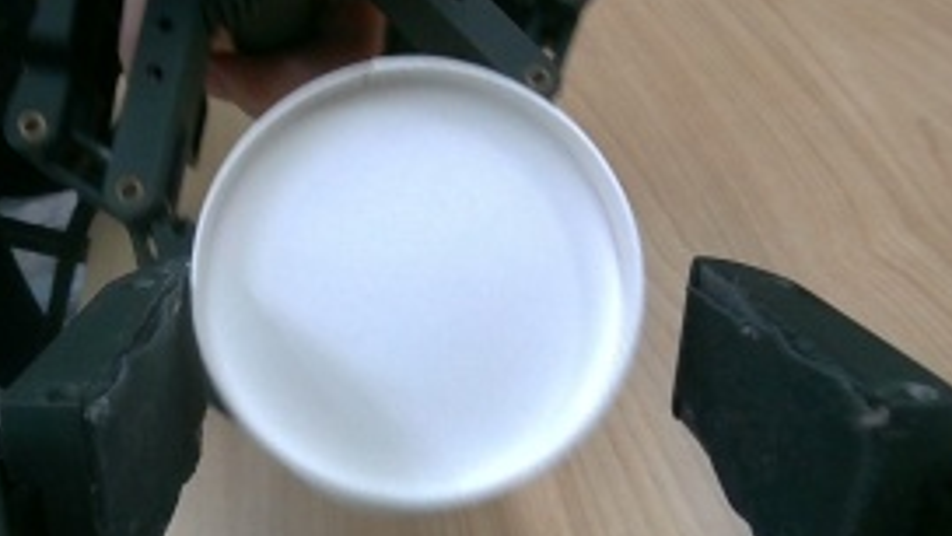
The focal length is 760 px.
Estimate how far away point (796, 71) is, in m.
0.315
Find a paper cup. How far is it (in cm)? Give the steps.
Position in the image: (421, 264)
Edges: (418, 57), (418, 506)
Size in pixels = 506 - 57 = 449 px
Physical size ≈ 5.9 cm
Depth = focal length · physical size / size in pixels = 760 · 5.9 / 449 = 10.0 cm
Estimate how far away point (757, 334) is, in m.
0.083
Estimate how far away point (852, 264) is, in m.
0.247
